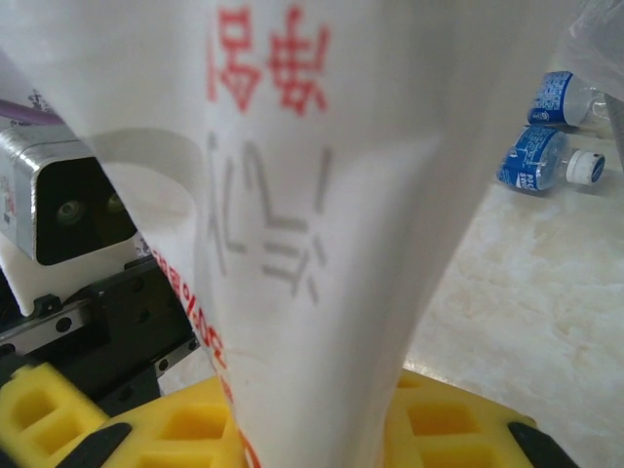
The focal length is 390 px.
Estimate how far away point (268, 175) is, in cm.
4.6
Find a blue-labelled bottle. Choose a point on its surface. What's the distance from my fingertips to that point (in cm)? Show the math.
Where the fingertips would meet: at (314, 383), depth ≈ 9.3 cm
Blue-labelled bottle: at (542, 161), depth ≈ 37.3 cm
Ahead = object depth - fingertip depth = 37.3 - 9.3 = 28.0 cm
Right of the fingertips ≈ 22.5 cm
Down from the fingertips ≈ -11.1 cm
Straight-line distance = sqrt(ahead^2 + right^2 + down^2) = sqrt(28.0^2 + 22.5^2 + (-11.1)^2) = 37.6 cm
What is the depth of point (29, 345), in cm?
14.0
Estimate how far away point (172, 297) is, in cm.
18.5
